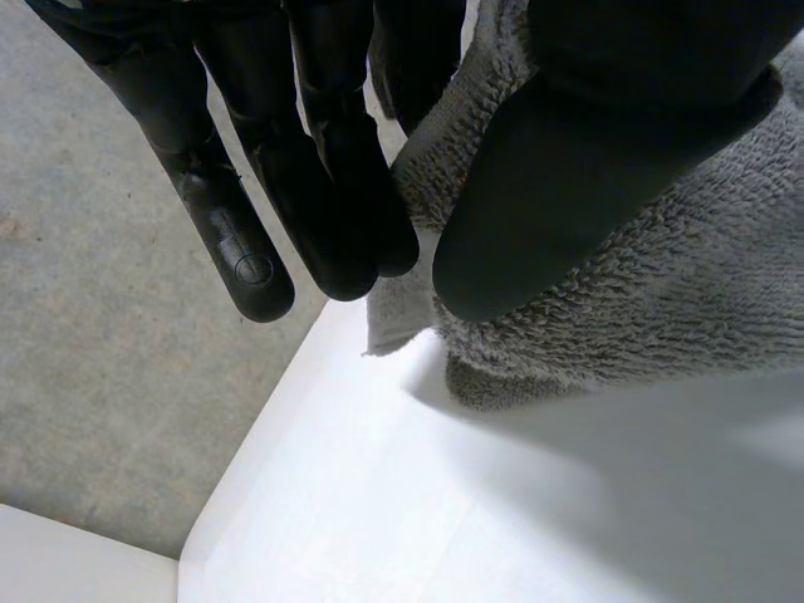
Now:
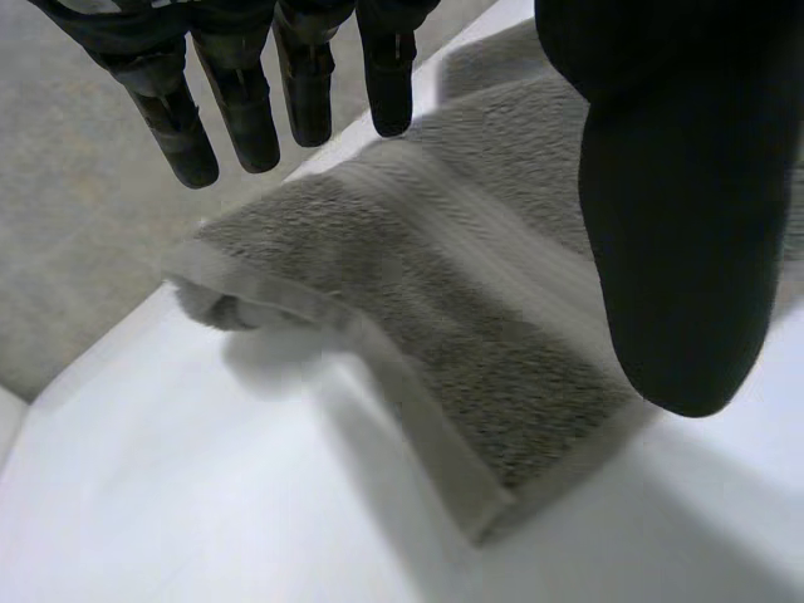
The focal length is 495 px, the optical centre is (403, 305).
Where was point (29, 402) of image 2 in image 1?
[176, 558]
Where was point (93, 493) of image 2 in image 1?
out of view
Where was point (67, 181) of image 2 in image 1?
[157, 361]
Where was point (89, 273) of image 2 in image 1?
[194, 430]
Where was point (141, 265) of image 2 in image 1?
[233, 410]
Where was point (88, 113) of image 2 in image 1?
[159, 300]
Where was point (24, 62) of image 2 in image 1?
[103, 279]
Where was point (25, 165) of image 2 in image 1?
[123, 359]
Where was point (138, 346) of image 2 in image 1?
[255, 489]
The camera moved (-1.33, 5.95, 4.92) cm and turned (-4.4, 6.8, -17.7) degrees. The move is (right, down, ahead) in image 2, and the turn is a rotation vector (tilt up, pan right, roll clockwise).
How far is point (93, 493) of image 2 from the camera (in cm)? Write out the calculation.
Same point in image 1: out of view, so can't triangulate
Depth by eye ≈ 34.4 cm
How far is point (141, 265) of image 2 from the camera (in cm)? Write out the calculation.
Same point in image 1: (233, 410)
Lens distortion: small
Corrected for the turn = (233, 410) rotated by (4.4, -6.8, 17.7) degrees = (147, 308)
Parallax in y = 308 − 265 = 43 px
Pixels from centre = 308 − 305 = 3 px
Depth = (focal length × move down − pixels from centre × move ahead) / parallax = (495 × 5.95 − 3 × 4.92) / 43 = (2945.25 − 14.76) / 43 = 2930.49 / 43 = 68.2 cm
